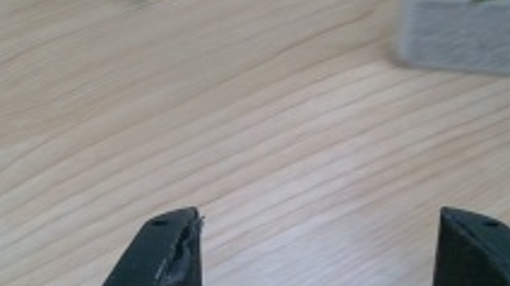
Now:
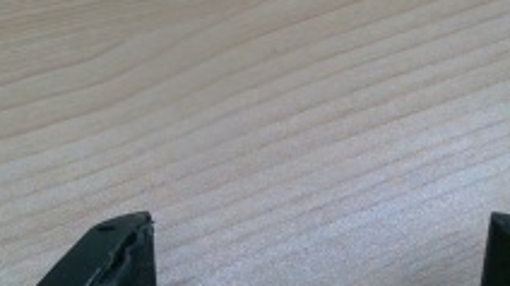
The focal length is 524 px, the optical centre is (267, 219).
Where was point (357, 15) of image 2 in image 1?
[178, 117]
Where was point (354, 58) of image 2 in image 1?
[172, 156]
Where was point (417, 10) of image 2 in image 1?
[231, 106]
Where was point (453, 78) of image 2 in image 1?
[258, 162]
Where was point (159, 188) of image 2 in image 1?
out of view
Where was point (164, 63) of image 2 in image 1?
[3, 180]
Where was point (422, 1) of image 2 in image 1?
[236, 97]
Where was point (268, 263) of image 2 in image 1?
out of view
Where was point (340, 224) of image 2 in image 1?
out of view
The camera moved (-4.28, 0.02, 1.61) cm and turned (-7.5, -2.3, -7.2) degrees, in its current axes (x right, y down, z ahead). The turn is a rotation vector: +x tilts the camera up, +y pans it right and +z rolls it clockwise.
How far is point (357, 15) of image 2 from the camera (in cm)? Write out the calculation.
In image 1: (178, 117)
Lens distortion: small
Without the rotation = (178, 117) rotated by (7.5, 2.3, 7.2) degrees = (215, 35)
Shift in x = 215 - 357 = -142 px
Pixels from centre = 215 - 267 = -52 px
Depth = (focal length · move right - pixels from centre · move ahead) / shift = (524 · (-4.28) - (-52) · 1.61) / (-142) = (-2242.72 - (-83.72)) / (-142) = -2159 / (-142) = 15.2 cm
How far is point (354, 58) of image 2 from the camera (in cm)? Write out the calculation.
In image 1: (172, 156)
Lens distortion: small
Without the rotation = (172, 156) rotated by (7.5, 2.3, 7.2) degrees = (205, 75)
Shift in x = 205 - 354 = -149 px
Pixels from centre = 205 - 267 = -62 px
Depth = (focal length · move right - pixels from centre · move ahead) / shift = (524 · (-4.28) - (-62) · 1.61) / (-149) = (-2242.72 - (-99.82)) / (-149) = -2142.9 / (-149) = 14.4 cm
